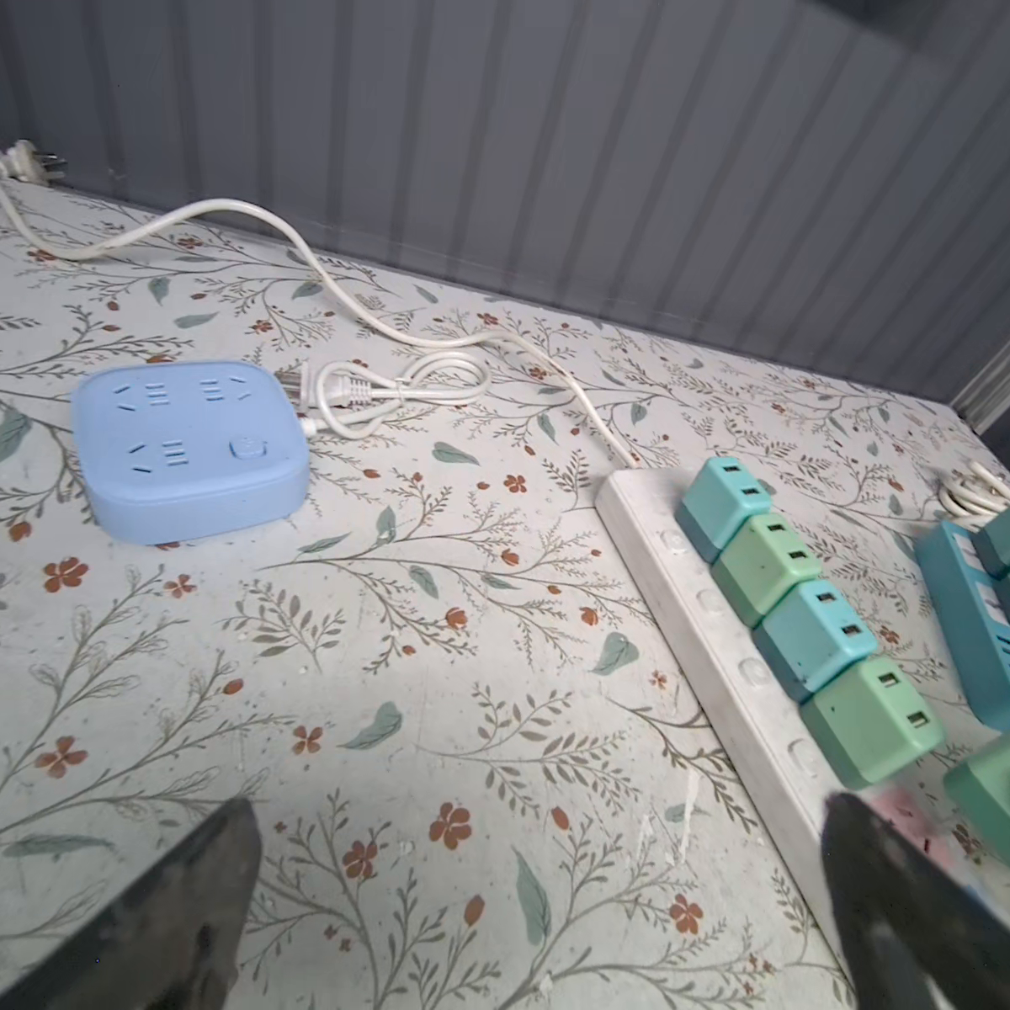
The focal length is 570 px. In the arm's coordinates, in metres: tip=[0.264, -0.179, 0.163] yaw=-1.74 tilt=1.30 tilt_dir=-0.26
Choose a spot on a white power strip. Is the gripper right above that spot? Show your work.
White power strip: at (777, 759)
Going straight down, the gripper lands at: (401, 999)
Error right in the picture ≈ 0.158 m
Error up in the picture ≈ 0.084 m
Picture right, in the arm's axes = (cos(yaw), sin(yaw)) = (cos(-1.74), sin(-1.74)) = (-0.168, -0.986)
Picture up, in the arm's axes = (-sin(yaw), cos(yaw)) = (0.986, -0.168)
Move = error right × picture right + error up × picture up = 0.158 × (-0.168, -0.986) + 0.084 × (0.986, -0.168) = (0.056, -0.170) m
Target = tip + move = (0.264, -0.179) + (0.056, -0.170) = (0.320, -0.349) m
Length of the move = √(0.056² + (-0.170)²) = 0.179 m
Lined up (within 0.02 m)? 0.179 ≥ 0.02, so no
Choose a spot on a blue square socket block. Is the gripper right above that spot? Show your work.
Blue square socket block: at (726, 496)
Going straight down, the gripper lands at: (401, 999)
Error right in the picture ≈ 0.138 m
Error up in the picture ≈ 0.201 m
Picture right, in the arm's axes = (cos(yaw), sin(yaw)) = (cos(-1.74), sin(-1.74)) = (-0.168, -0.986)
Picture up, in the arm's axes = (-sin(yaw), cos(yaw)) = (0.986, -0.168)
Move = error right × picture right + error up × picture up = 0.138 × (-0.168, -0.986) + 0.201 × (0.986, -0.168) = (0.175, -0.170) m
Target = tip + move = (0.264, -0.179) + (0.175, -0.170) = (0.439, -0.349) m
Length of the move = √(0.175² + (-0.170)²) = 0.244 m
Lined up (within 0.02 m)? 0.244 ≥ 0.02, so no
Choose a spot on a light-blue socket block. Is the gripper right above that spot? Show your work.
Light-blue socket block: at (810, 640)
Going straight down, the gripper lands at: (401, 999)
Error right in the picture ≈ 0.169 m
Error up in the picture ≈ 0.125 m
Picture right, in the arm's axes = (cos(yaw), sin(yaw)) = (cos(-1.74), sin(-1.74)) = (-0.168, -0.986)
Picture up, in the arm's axes = (-sin(yaw), cos(yaw)) = (0.986, -0.168)
Move = error right × picture right + error up × picture up = 0.169 × (-0.168, -0.986) + 0.125 × (0.986, -0.168) = (0.095, -0.188) m
Target = tip + move = (0.264, -0.179) + (0.095, -0.188) = (0.359, -0.367) m
Length of the move = √(0.095² + (-0.188)²) = 0.211 m
Lined up (within 0.02 m)? 0.211 ≥ 0.02, so no
